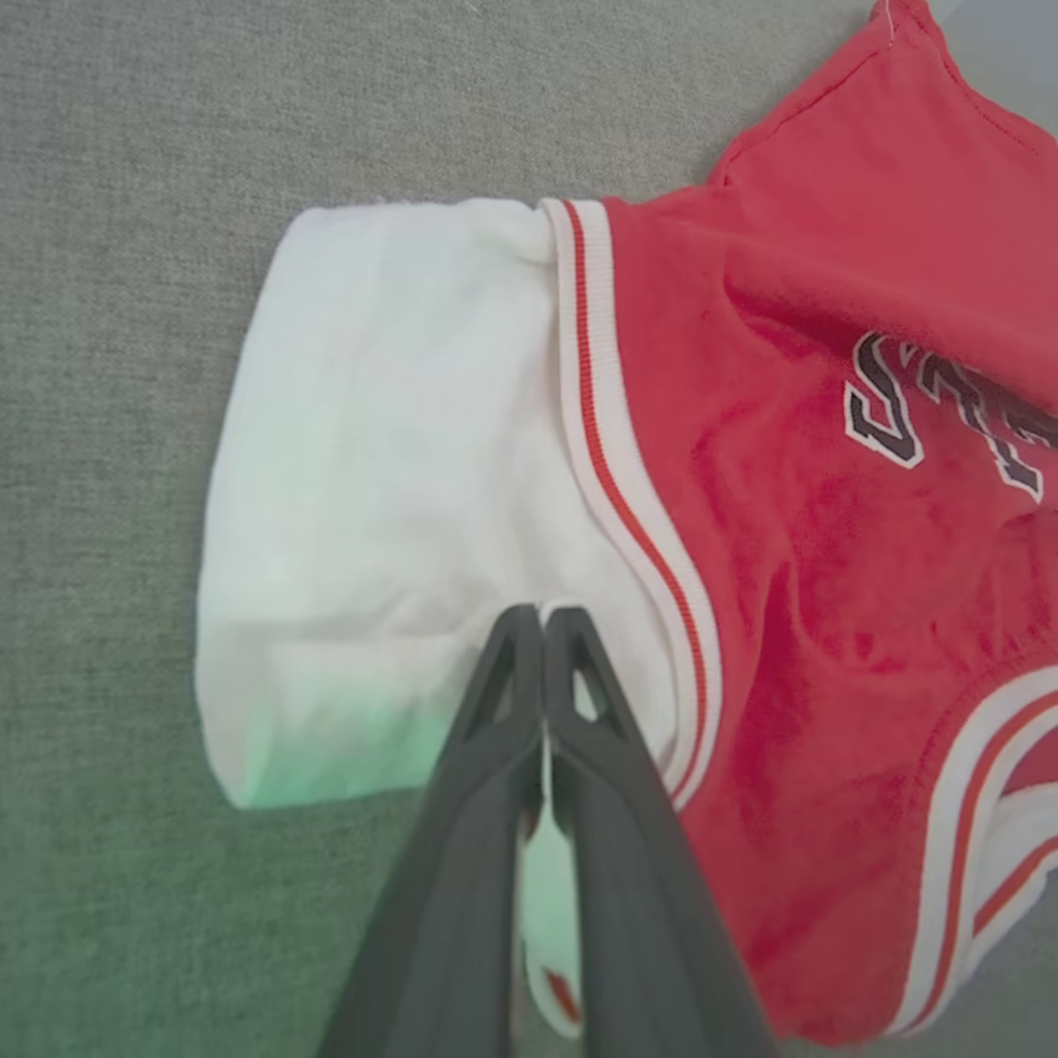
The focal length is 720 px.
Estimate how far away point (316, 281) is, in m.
0.129
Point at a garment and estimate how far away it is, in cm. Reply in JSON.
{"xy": [803, 413], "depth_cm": 17.0}
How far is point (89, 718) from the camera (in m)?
0.110
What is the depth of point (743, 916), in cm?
13.3
